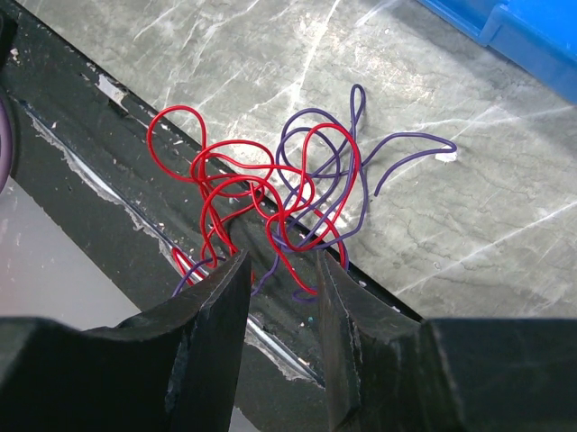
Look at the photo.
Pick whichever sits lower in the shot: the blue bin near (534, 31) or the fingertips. The fingertips
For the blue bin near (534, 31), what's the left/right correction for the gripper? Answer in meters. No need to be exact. Right by 0.08 meters
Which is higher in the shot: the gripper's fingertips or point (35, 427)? The gripper's fingertips
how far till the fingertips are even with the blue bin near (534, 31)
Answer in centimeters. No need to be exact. 3 centimeters
